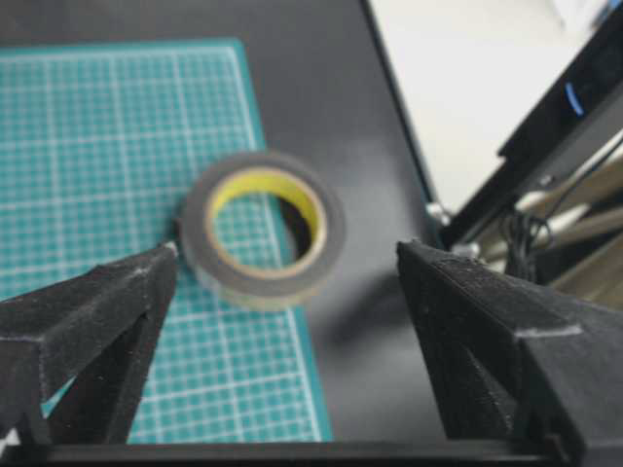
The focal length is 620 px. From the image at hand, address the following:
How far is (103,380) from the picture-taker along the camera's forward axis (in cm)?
13.2

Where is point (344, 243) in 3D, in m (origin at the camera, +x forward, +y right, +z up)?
(0.420, 0.030, -0.010)

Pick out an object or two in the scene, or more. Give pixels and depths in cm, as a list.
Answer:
- foam [331, 219]: 42.7 cm

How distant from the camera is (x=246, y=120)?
49.1cm

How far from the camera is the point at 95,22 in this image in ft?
1.656

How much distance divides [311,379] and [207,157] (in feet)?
0.603

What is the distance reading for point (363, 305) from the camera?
0.441 metres

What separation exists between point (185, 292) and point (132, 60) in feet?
0.659

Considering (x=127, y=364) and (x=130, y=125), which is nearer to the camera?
(x=127, y=364)

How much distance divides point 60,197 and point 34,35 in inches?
5.85

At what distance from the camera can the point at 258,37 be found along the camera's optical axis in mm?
528

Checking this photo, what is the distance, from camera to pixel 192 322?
16.31 inches

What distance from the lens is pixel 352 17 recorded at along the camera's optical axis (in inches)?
21.94

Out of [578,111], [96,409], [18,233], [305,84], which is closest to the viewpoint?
[96,409]

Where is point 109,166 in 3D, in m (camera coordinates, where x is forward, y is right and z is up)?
(0.455, -0.140, 0.046)

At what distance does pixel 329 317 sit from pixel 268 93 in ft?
0.633

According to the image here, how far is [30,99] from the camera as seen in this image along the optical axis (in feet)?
1.525

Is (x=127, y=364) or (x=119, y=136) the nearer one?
(x=127, y=364)
